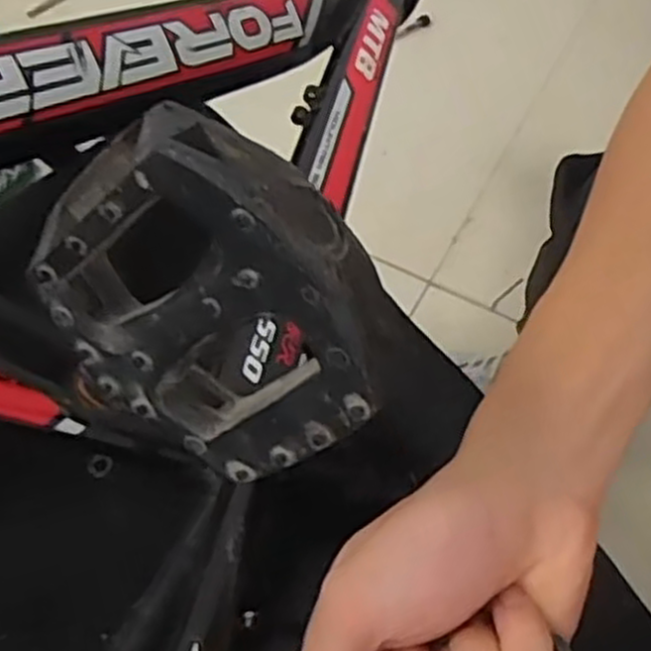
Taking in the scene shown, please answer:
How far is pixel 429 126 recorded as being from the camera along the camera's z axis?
1.046m

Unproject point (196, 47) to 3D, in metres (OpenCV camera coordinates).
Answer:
(-0.069, -0.157, 0.445)

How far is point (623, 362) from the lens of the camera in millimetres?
275

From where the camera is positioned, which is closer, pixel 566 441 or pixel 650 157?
pixel 566 441

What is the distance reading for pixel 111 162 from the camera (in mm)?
211

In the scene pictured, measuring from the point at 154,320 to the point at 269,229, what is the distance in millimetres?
54

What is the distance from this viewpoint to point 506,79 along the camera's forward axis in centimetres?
106.1

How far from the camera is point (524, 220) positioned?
94.7 centimetres

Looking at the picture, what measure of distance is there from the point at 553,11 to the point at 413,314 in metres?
0.533

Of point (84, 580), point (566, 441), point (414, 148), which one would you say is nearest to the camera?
point (566, 441)

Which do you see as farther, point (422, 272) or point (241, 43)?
point (422, 272)

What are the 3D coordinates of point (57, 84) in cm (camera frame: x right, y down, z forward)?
(-11.8, -11.2, 37.7)

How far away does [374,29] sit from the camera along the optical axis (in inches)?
22.60

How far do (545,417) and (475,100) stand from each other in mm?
878

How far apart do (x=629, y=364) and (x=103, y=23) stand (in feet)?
1.004

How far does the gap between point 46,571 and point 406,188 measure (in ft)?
2.349

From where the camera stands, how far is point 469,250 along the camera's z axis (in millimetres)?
949

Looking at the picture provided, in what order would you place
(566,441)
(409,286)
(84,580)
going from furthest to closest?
(409,286)
(84,580)
(566,441)

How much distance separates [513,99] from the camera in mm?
1042

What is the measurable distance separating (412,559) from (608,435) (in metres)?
0.085

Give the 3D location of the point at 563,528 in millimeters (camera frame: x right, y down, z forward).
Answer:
(81, 68, 256)

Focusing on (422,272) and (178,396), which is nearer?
(178,396)

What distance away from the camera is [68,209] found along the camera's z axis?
22.9 centimetres
